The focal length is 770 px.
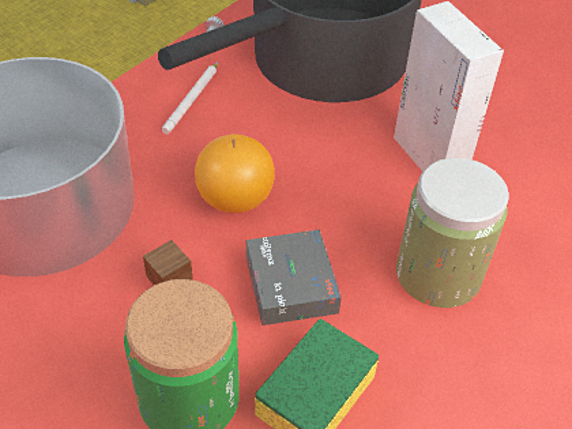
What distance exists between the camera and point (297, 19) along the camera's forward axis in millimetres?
847

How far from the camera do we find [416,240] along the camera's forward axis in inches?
26.95

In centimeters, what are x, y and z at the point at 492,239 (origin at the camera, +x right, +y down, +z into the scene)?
(17.3, 2.0, 66.5)

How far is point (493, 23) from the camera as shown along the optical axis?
1.04 metres

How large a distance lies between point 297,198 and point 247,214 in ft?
0.19

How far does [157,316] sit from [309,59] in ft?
1.36

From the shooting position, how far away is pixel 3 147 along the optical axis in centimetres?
84.4

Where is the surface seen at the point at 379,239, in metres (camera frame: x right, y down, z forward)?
(0.093, 0.024, 0.786)

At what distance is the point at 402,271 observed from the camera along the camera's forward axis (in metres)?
0.73

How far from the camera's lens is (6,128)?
831 mm

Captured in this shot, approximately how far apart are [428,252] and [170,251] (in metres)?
0.24

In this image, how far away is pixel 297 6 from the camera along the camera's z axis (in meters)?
1.03

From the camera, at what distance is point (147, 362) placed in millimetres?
551
